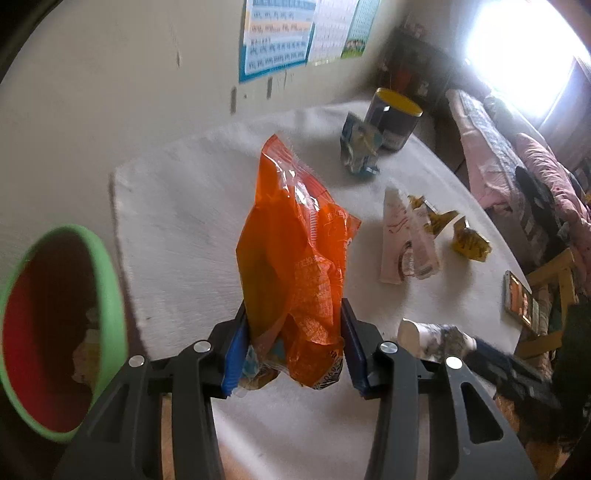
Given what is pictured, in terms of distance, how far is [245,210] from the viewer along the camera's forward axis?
229mm

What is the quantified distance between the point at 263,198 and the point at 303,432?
17.6 cm

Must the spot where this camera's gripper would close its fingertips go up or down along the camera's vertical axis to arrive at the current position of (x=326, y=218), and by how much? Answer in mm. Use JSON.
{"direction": "up", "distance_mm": 49}

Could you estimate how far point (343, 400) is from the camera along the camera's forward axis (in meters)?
0.157

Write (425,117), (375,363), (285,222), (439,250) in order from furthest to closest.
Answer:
(425,117) → (439,250) → (285,222) → (375,363)

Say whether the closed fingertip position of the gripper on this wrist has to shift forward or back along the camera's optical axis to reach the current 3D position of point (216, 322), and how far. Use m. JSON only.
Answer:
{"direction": "forward", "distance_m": 0.041}

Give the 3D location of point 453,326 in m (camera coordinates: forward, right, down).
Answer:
(0.160, 0.142, 0.071)

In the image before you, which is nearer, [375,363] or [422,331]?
[375,363]

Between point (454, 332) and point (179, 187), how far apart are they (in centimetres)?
32.0

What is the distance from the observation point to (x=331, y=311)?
95mm

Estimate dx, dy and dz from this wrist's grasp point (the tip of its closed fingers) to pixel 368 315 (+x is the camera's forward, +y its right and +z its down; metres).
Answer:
(0.067, 0.067, 0.027)

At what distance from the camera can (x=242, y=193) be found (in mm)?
239

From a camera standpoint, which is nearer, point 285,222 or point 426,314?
point 285,222

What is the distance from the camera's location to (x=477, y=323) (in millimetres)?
209

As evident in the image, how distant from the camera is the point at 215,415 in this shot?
13.2 centimetres

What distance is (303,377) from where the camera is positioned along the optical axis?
0.092 metres

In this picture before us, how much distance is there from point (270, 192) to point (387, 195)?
189 millimetres

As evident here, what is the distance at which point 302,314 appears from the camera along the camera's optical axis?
0.301 feet

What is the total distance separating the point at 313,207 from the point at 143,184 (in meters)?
0.237

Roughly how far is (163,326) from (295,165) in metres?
0.162

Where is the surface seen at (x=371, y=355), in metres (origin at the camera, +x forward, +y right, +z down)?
(0.073, 0.028, 0.039)

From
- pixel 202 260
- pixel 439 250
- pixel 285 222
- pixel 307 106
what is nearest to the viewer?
pixel 285 222

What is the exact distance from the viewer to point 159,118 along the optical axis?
0.359 m

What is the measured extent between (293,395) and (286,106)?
939mm

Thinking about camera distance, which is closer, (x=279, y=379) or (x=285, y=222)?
(x=285, y=222)

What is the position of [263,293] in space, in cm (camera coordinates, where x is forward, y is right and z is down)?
(9.5, -1.4, 1.9)

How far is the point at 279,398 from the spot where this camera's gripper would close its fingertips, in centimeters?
8.7
